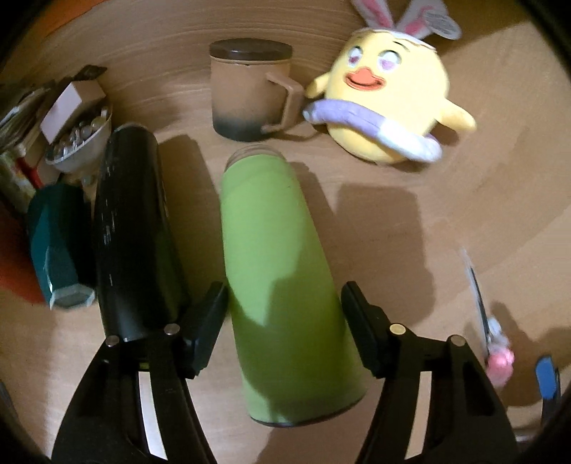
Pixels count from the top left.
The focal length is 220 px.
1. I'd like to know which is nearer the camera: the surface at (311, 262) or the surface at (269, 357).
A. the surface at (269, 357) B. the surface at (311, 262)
A. the surface at (269, 357)
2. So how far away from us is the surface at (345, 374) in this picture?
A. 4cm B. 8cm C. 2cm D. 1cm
B. 8cm
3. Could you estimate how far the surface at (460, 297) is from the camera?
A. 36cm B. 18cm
B. 18cm
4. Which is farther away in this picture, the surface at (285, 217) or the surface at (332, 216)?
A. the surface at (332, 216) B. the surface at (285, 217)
A. the surface at (332, 216)
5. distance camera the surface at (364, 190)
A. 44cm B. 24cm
B. 24cm
